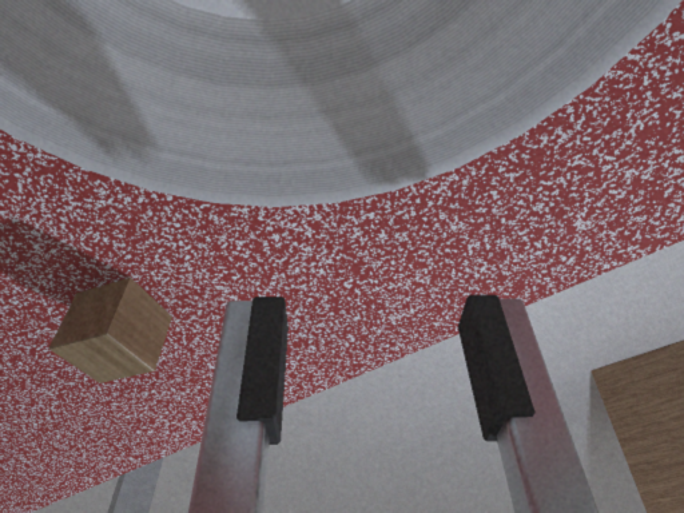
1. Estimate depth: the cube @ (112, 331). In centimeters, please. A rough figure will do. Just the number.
15
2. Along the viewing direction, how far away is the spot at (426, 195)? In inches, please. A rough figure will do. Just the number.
6
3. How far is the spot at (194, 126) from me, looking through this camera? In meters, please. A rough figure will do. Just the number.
0.11
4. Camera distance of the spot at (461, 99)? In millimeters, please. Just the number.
101
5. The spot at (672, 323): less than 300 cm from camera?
Yes.
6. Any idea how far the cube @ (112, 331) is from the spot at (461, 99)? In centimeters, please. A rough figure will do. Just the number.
12
